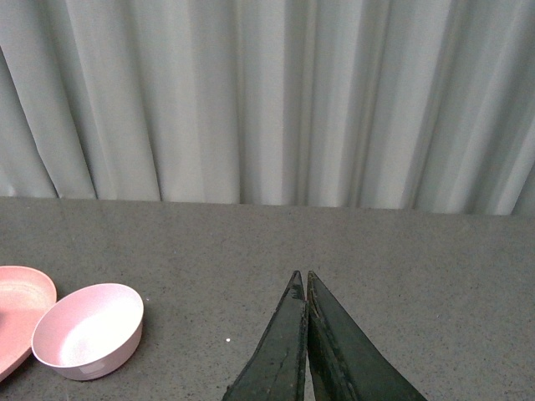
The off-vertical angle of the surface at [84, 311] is 31 deg.
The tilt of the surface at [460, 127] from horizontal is 87 deg.
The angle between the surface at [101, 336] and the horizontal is 5 deg.
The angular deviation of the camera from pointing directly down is 62 deg.
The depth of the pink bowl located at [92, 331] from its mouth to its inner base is 40mm.
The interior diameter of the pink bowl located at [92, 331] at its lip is 116mm.
